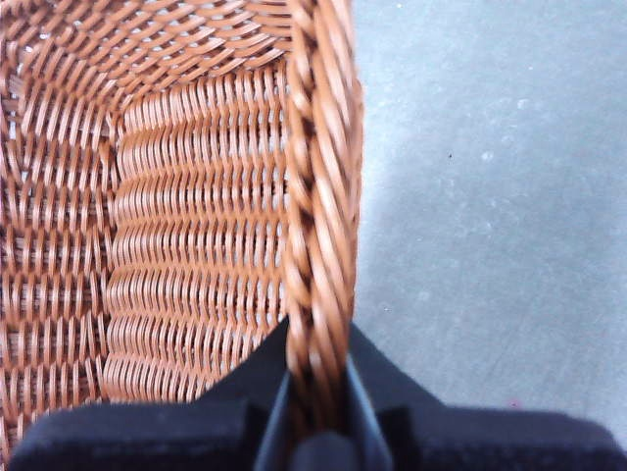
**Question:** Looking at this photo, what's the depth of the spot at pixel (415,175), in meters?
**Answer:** 0.519 meters

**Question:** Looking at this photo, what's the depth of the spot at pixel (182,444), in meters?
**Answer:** 0.053 meters

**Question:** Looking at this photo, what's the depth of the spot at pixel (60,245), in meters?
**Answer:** 0.245 meters

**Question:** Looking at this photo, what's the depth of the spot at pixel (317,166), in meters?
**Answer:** 0.098 meters

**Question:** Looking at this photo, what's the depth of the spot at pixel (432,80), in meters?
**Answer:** 0.576 meters

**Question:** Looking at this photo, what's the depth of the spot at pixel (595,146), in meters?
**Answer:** 0.482 meters

